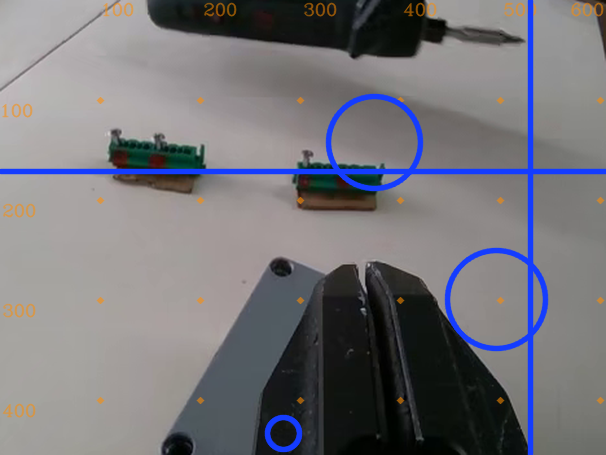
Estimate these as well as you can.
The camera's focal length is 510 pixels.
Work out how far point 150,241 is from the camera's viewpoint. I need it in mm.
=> 246 mm
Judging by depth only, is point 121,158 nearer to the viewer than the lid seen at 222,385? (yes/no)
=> No
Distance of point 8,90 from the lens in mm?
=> 304 mm
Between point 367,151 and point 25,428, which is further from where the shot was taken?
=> Point 367,151
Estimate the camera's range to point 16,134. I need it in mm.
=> 281 mm
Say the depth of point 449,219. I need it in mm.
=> 285 mm
